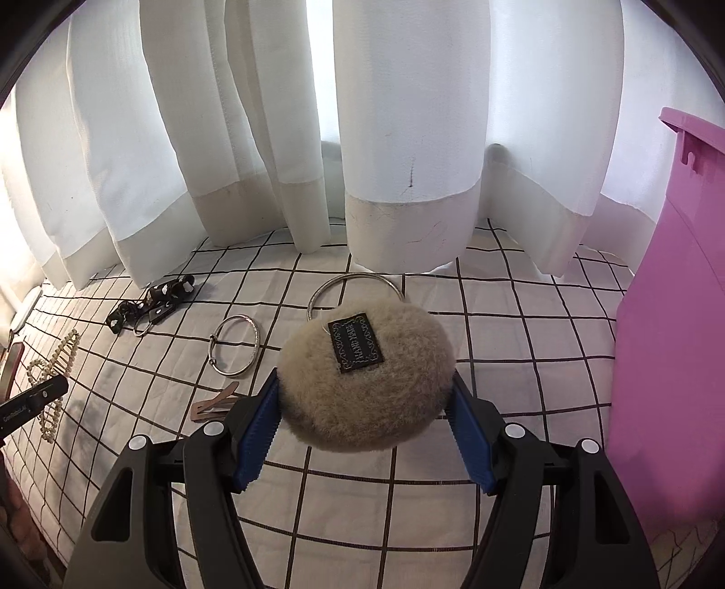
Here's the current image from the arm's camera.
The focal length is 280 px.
| farther from viewpoint the spot at pixel column 351, row 142 vs the fuzzy beige puff at column 363, row 385 | the spot at pixel column 351, row 142 |
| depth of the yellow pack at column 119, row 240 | can't see any yellow pack |
